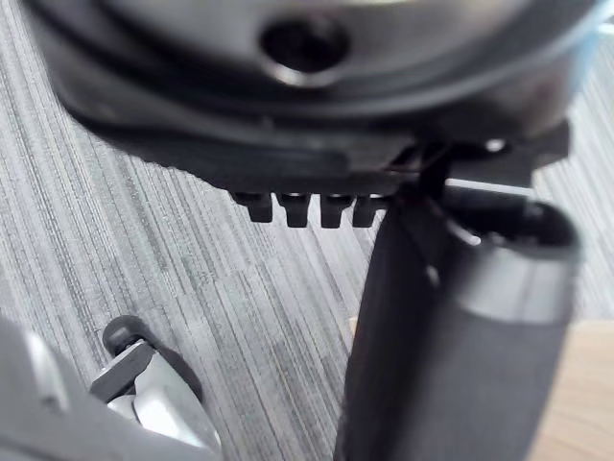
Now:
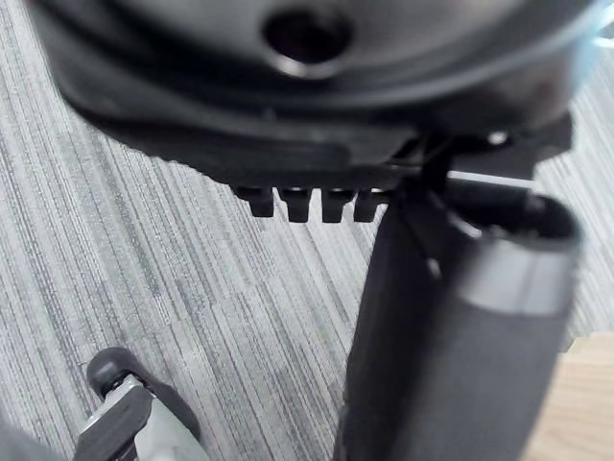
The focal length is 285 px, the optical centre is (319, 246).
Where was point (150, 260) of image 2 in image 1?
[158, 239]
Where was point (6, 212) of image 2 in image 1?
[27, 192]
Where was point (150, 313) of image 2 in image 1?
[158, 287]
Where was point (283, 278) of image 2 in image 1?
[281, 258]
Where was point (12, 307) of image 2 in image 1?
[35, 278]
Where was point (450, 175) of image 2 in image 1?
moved
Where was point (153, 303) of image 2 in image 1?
[162, 277]
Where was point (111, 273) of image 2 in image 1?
[123, 249]
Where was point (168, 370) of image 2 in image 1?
[175, 338]
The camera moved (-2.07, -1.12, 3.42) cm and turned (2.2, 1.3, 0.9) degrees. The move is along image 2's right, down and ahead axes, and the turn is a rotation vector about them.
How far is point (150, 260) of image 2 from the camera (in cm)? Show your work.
Same point in image 1: (158, 239)
Lens distortion: small
Corrected for the turn = (158, 239) rotated by (-2.2, -1.3, -0.9) degrees = (149, 253)
Shift in y = 253 − 260 = -7 px, too small to triangulate
Estimated depth ≈ 44.5 cm
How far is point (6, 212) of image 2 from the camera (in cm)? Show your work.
Same point in image 1: (27, 192)
Lens distortion: small
Corrected for the turn = (27, 192) rotated by (-2.2, -1.3, -0.9) degrees = (15, 207)
Shift in x = 15 − 6 = 9 px, too small to triangulate
Estimated depth ≈ 38.5 cm
